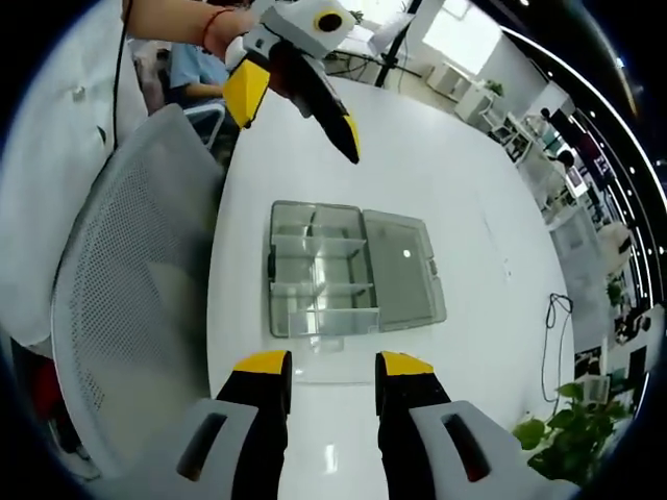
What's the camera depth reading for the point at x=410, y=79, in cm? A rough figure will do.
Answer: 307 cm
What's the camera depth reading for the point at x=279, y=306, in cm? A rough figure will do.
Answer: 25 cm
What's the camera depth reading for the point at x=490, y=111, in cm? A rough figure will do.
Answer: 217 cm
What's the camera depth reading for the point at x=194, y=359, in cm? A rough figure will do.
Answer: 20 cm
What's the camera depth reading for the point at x=241, y=304, in cm? A rough figure will do.
Answer: 24 cm
